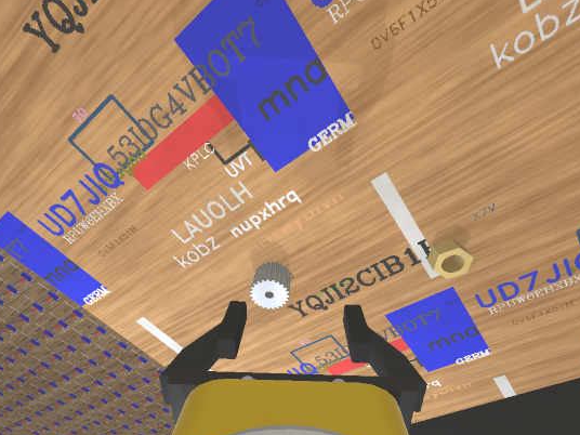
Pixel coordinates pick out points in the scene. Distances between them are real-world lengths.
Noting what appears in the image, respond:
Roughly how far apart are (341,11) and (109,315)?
0.324m

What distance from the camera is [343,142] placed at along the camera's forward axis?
185mm

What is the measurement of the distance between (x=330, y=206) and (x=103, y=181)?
0.172 meters

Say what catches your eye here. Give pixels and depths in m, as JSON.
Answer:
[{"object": "nut", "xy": [452, 264], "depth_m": 0.216}, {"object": "gear", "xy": [272, 281], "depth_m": 0.216}]

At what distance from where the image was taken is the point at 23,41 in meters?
0.174

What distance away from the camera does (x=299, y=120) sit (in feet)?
0.595

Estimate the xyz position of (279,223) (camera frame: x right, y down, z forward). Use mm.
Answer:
(-7, 5, 218)

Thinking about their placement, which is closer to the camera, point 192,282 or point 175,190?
point 175,190

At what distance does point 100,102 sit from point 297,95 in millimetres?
129

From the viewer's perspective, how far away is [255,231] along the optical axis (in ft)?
0.732

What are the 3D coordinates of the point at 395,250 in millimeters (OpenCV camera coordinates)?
(85, 27, 221)

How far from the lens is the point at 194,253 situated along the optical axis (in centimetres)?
23.9

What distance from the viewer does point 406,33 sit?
0.155 meters

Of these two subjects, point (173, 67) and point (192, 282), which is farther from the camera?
point (192, 282)

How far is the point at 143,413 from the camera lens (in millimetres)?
1992

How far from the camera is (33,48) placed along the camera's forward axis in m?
0.176
